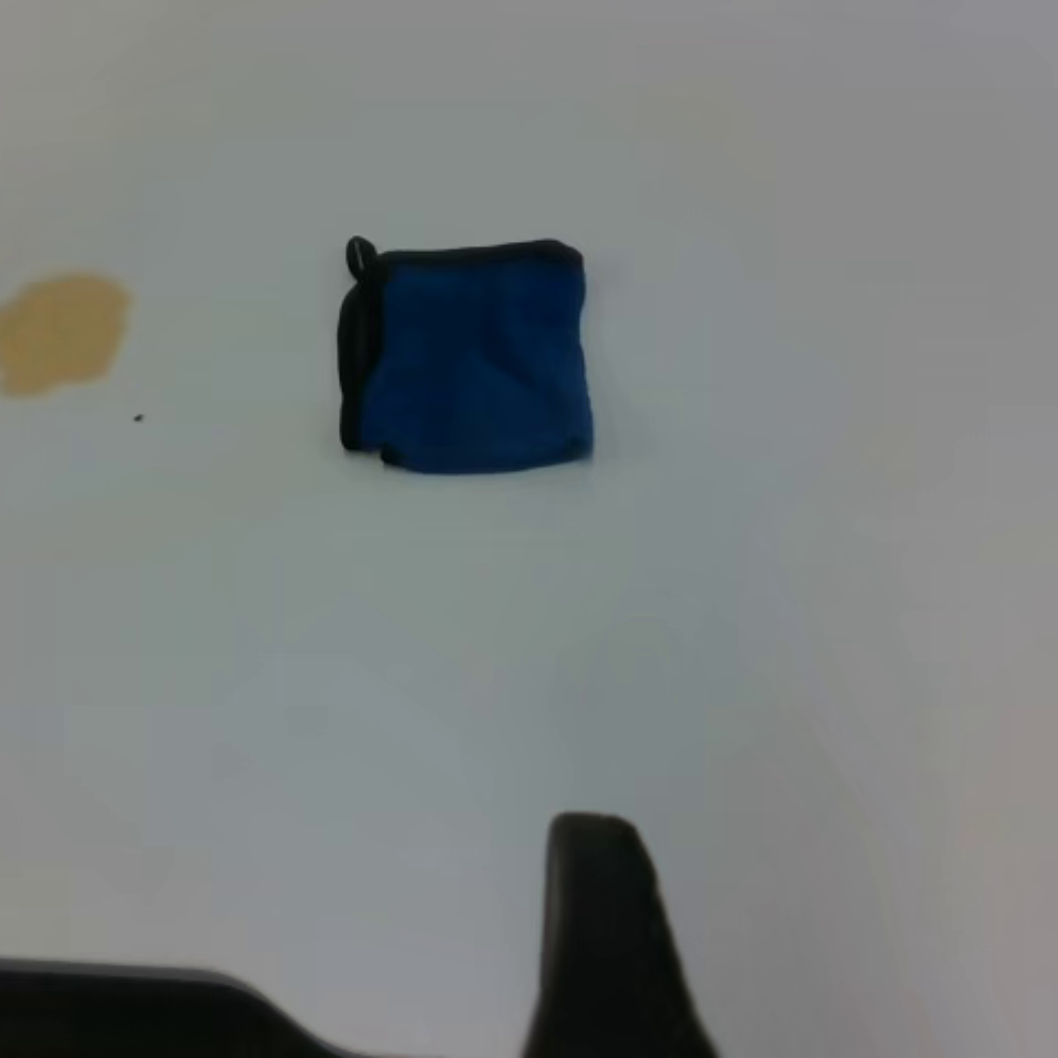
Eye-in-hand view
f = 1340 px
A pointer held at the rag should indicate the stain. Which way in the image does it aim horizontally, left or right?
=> left
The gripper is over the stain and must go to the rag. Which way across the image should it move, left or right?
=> right
